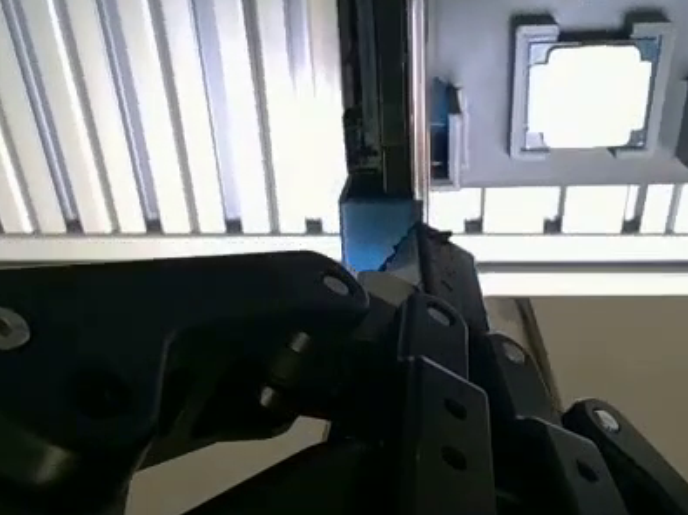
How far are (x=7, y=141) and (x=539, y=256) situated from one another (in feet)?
0.86

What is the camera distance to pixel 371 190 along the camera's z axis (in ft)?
0.54

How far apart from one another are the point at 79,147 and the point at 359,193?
21.6cm

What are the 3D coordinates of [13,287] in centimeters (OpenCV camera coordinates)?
(-3.8, 0.4, 8.3)

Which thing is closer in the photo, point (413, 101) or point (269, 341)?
point (269, 341)

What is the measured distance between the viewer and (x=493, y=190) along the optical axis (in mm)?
331

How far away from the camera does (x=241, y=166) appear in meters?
0.33

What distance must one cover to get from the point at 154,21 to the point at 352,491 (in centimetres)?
27.1

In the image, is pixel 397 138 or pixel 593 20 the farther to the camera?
pixel 593 20

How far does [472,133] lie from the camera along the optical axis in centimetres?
30.5

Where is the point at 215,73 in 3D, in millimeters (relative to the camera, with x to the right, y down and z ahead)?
(-56, -81, 315)

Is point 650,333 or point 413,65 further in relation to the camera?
point 650,333

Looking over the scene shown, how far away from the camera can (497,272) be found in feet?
1.14

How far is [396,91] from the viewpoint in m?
0.15

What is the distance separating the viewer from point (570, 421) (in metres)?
0.11

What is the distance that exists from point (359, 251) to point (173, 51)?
18.4 cm

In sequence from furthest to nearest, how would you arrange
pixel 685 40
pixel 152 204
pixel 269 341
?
pixel 152 204 → pixel 685 40 → pixel 269 341

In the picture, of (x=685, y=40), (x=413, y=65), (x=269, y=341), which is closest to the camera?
(x=269, y=341)

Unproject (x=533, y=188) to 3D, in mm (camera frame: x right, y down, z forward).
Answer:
(92, -33, 328)

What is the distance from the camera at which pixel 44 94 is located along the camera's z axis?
334 millimetres

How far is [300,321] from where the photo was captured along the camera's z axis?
0.338ft

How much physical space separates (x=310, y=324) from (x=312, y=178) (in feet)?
0.77

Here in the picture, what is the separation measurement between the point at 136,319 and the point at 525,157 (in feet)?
0.81
